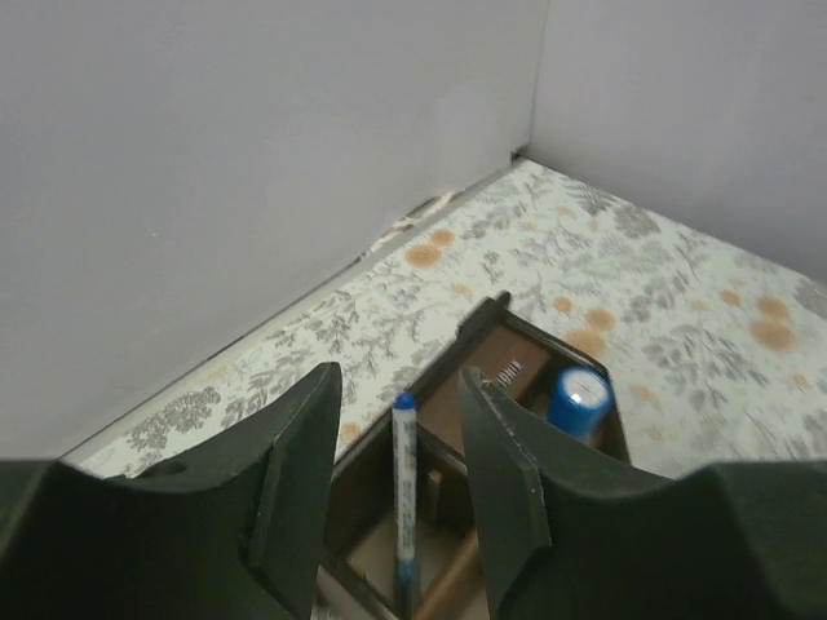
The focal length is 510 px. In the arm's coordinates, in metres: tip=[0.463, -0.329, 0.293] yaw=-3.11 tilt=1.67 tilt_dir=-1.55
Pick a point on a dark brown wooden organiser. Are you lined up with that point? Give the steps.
Dark brown wooden organiser: pixel (495, 339)
Going straight down, the gripper lands at: (416, 575)
Offset right in the picture ≈ 0.053 m
Offset up in the picture ≈ 0.124 m
Picture right, in the arm's axes = (cos(yaw), sin(yaw)) = (cos(-3.11), sin(-3.11)) = (-1.000, -0.032)
Picture up, in the arm's axes = (-sin(yaw), cos(yaw)) = (0.032, -1.000)
Move = offset right × picture right + offset up × picture up = 0.053 × (-1.000, -0.032) + 0.124 × (0.032, -1.000) = (-0.049, -0.126) m
Target = tip + move = (0.463, -0.329) + (-0.049, -0.126) = (0.414, -0.455) m
Distance to move = √((-0.049)² + (-0.126)²) = 0.135 m
Lined up (within 0.02 m)? 0.135 ≥ 0.02, so no
